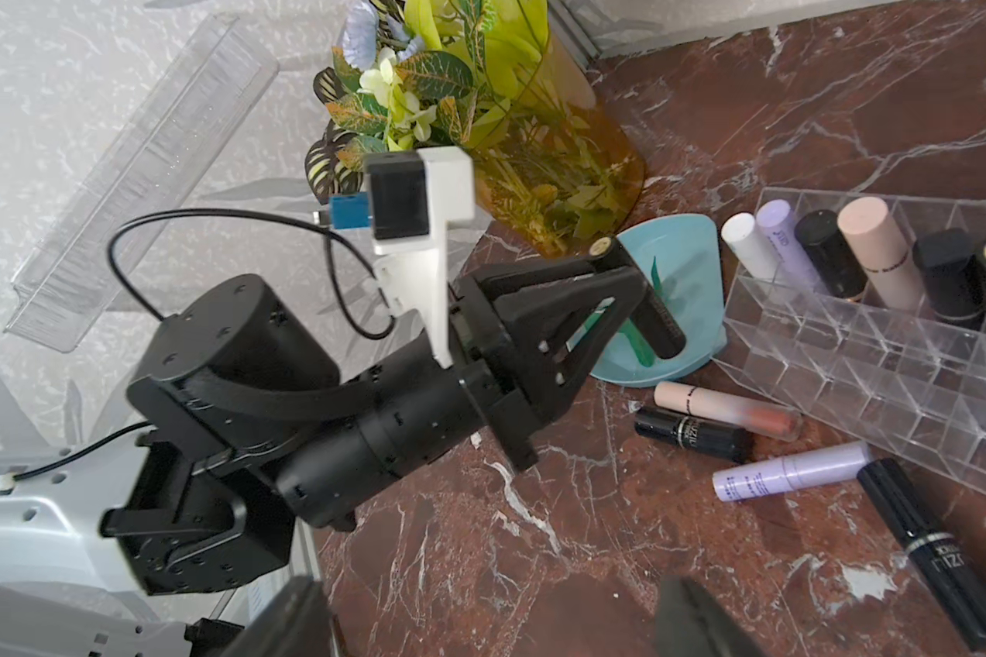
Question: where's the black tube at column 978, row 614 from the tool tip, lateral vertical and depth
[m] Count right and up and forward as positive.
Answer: (0.20, -0.11, 0.07)

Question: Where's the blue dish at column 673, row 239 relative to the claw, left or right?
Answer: right

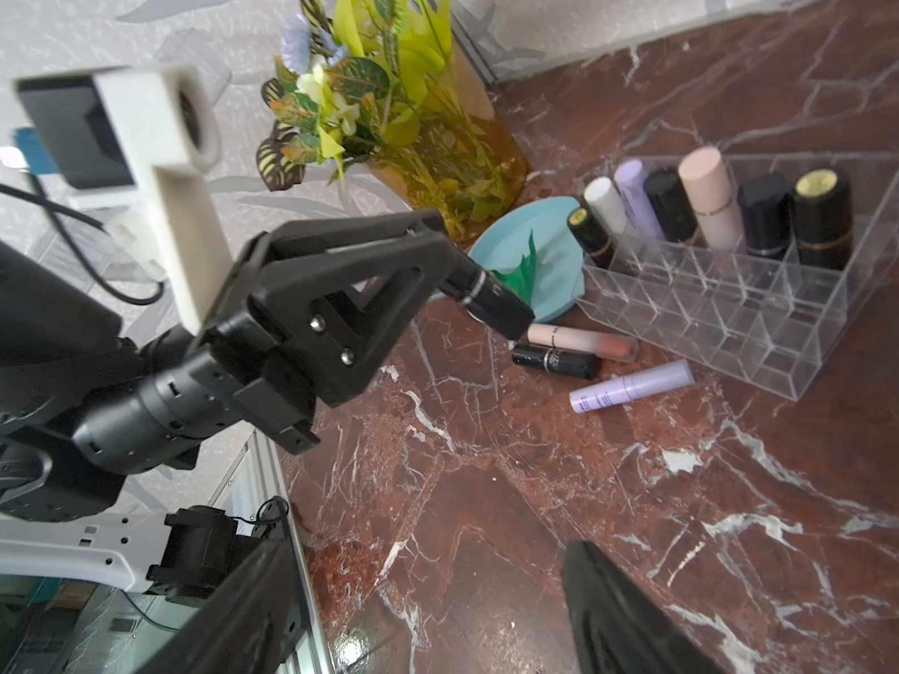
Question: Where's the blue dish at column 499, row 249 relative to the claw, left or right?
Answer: right

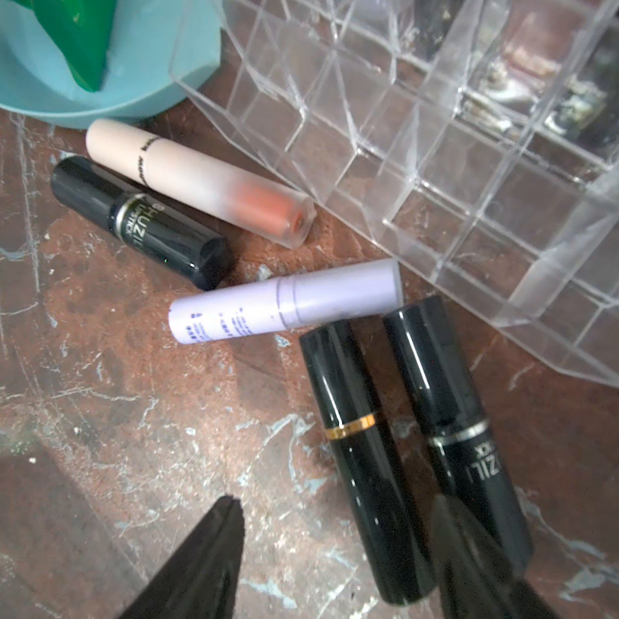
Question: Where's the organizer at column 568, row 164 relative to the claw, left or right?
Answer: right

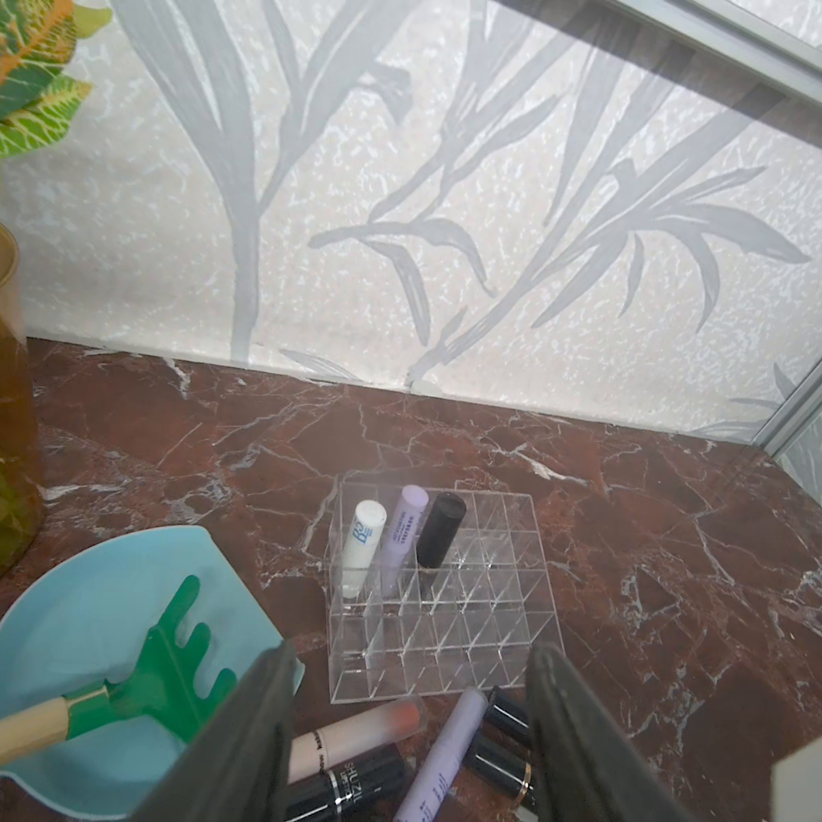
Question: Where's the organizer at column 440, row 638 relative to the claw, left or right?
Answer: right

